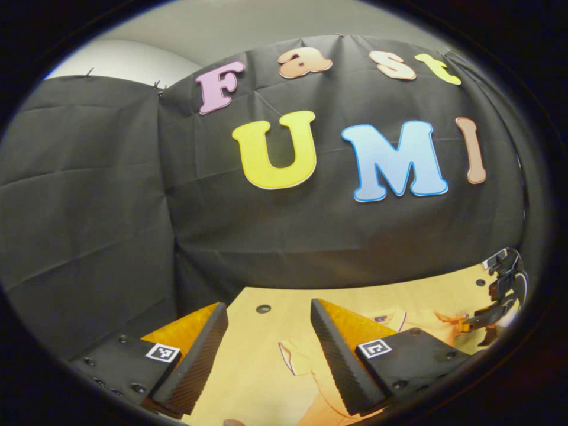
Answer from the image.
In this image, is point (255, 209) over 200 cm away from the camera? nope
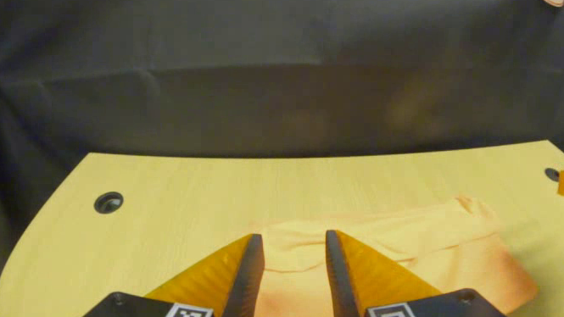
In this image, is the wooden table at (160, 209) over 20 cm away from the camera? yep
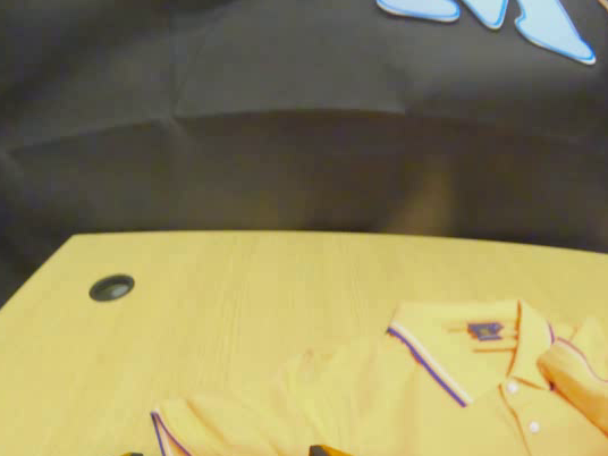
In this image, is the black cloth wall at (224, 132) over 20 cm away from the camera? yep
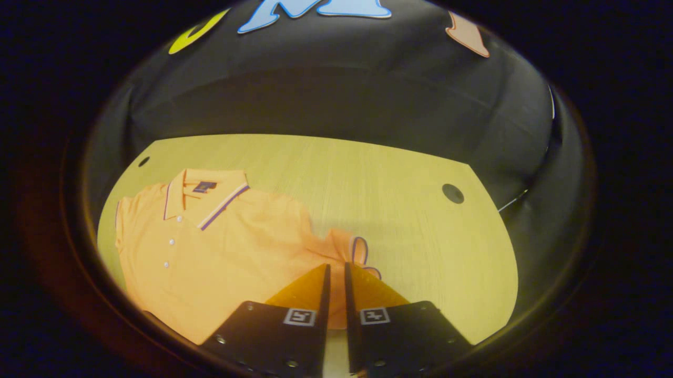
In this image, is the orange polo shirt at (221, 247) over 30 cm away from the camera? nope
